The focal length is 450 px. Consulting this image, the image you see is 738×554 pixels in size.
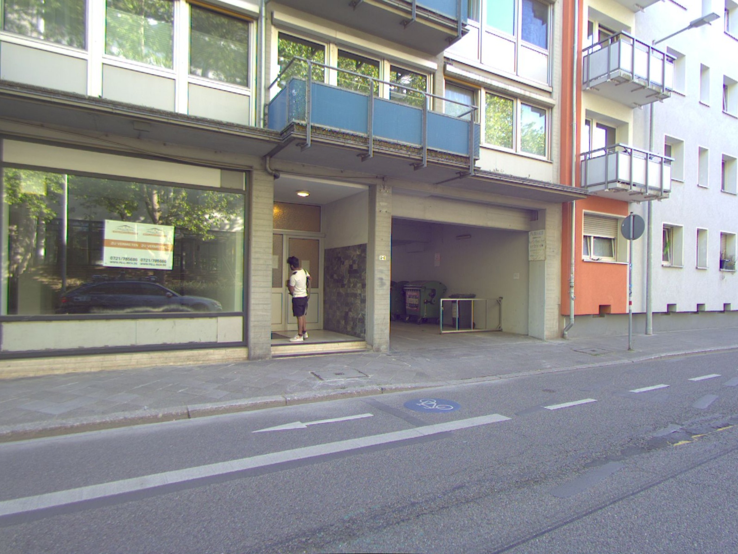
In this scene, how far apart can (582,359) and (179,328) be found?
7.92 meters

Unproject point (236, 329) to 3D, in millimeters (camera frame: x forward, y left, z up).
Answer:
(8161, 2374, -907)

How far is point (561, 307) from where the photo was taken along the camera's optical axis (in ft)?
40.3

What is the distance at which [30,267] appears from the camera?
35.5 feet

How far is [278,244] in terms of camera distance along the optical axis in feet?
36.0

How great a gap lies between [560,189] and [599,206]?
2.78 metres

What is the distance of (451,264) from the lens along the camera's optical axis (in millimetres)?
15546

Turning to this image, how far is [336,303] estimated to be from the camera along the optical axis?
1131cm

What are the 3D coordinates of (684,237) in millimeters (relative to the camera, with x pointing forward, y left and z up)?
(15349, -10715, 1279)

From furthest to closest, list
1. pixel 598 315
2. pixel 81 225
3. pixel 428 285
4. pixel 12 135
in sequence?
pixel 81 225 > pixel 428 285 > pixel 598 315 > pixel 12 135

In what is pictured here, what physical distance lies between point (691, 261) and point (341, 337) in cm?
1350

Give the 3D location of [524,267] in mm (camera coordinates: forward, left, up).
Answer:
(12844, -4403, 246)

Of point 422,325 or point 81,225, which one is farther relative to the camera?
point 81,225

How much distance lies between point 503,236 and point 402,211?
4441 millimetres

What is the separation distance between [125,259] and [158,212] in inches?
164

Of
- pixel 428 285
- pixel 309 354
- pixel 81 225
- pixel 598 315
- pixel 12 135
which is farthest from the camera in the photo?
pixel 81 225

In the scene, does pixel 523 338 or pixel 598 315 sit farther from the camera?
pixel 598 315

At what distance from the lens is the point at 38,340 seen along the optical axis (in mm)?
6747

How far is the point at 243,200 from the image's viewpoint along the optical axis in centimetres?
819

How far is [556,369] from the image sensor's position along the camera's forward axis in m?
8.44

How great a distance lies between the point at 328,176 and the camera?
8997mm

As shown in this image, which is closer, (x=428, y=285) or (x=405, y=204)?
(x=405, y=204)

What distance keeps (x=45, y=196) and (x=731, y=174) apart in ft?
73.5
